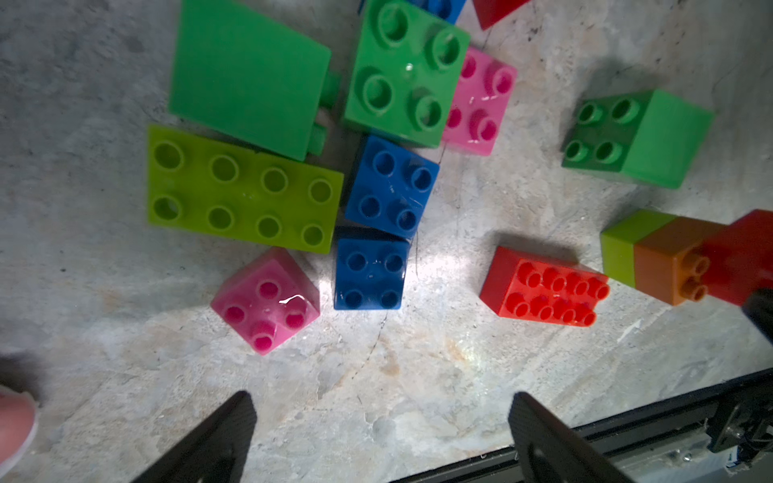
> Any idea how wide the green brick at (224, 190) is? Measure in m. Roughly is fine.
0.03
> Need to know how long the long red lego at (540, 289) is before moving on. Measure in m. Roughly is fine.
0.07
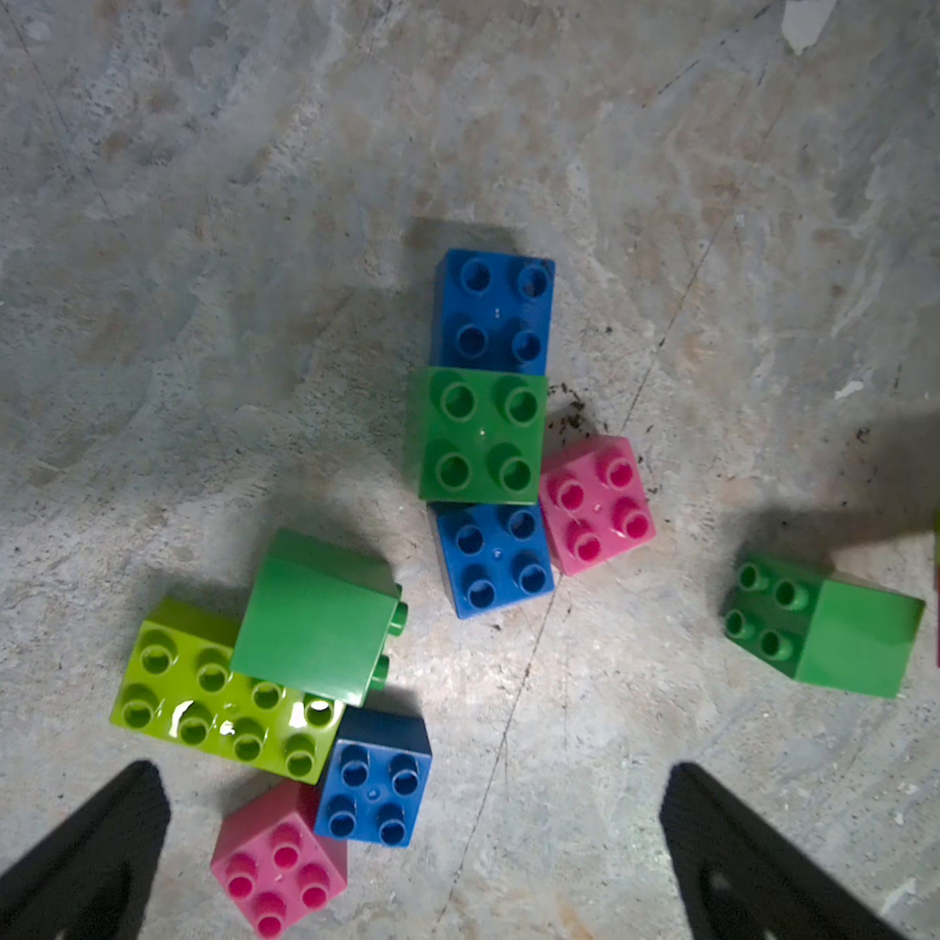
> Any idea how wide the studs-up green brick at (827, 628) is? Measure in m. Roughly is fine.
0.03
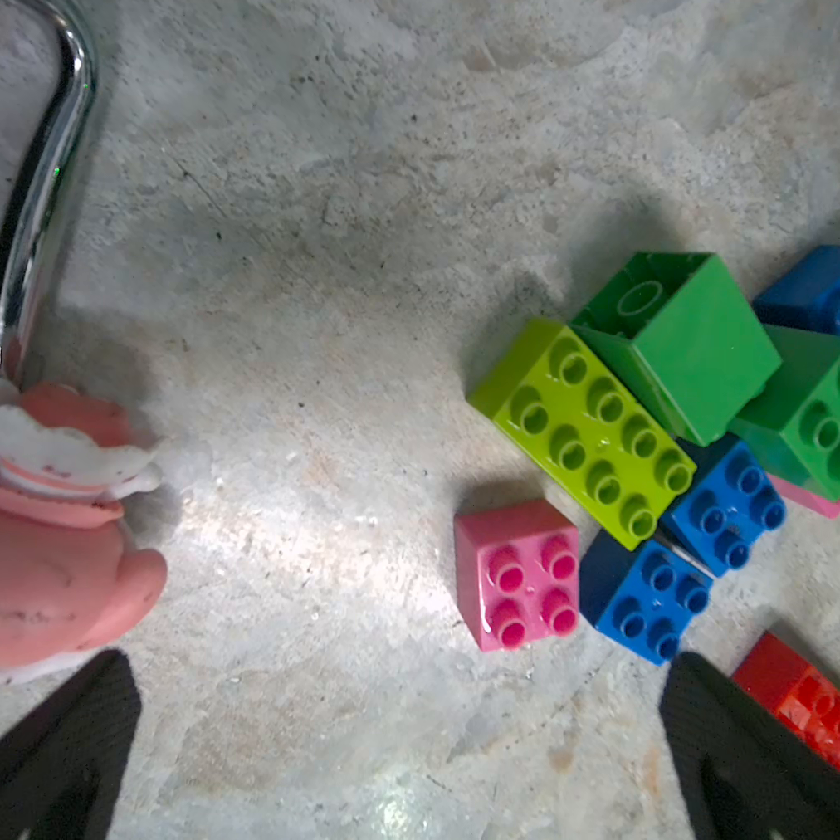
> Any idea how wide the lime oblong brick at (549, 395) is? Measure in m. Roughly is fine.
0.03
